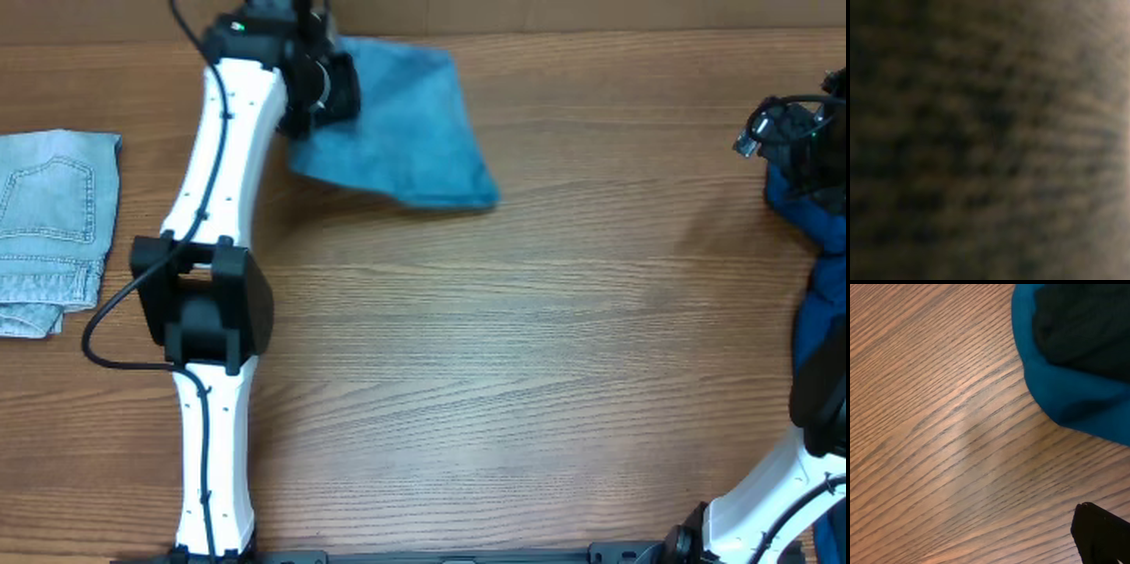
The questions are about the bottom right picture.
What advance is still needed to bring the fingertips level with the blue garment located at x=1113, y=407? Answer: 8.4 cm
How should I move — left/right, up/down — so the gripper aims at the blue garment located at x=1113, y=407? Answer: Right: 10.4 cm; up: 1.1 cm
